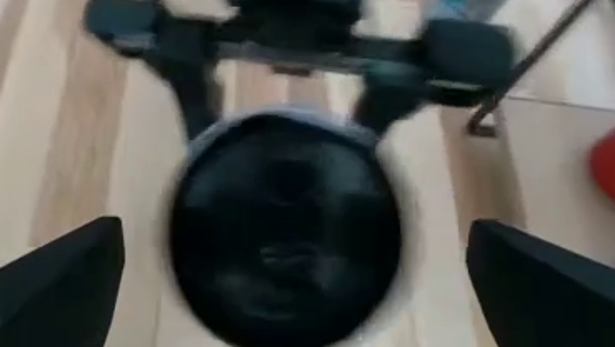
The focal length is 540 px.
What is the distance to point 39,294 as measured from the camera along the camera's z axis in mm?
69

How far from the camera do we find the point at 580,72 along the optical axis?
21.18 inches

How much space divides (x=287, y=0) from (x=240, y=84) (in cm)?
23.4

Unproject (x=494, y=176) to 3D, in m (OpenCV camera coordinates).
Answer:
(0.150, 0.001, 0.458)

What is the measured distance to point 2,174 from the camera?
13.78 inches

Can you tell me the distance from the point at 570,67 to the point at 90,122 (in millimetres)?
442

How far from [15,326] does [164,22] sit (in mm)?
164

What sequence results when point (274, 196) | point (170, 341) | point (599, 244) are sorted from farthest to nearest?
point (599, 244) > point (170, 341) > point (274, 196)

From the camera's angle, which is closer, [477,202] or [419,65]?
[419,65]

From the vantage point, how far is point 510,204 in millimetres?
406

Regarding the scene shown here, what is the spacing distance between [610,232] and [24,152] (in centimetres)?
41.4

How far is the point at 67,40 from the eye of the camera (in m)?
0.410

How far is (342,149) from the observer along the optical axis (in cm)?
12.3

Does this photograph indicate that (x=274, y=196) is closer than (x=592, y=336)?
No

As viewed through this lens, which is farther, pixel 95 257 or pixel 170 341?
pixel 170 341

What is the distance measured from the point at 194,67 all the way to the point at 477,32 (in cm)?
11.7

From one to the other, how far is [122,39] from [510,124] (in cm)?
31.4

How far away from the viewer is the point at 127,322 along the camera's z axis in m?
0.333

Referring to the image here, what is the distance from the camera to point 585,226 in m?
0.397

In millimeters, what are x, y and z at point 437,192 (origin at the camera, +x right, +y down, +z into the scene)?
(100, 14, 436)

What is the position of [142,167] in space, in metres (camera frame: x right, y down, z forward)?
(-0.120, -0.004, 0.381)

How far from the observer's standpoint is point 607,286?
81mm

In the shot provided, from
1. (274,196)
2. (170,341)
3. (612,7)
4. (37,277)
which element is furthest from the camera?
(612,7)
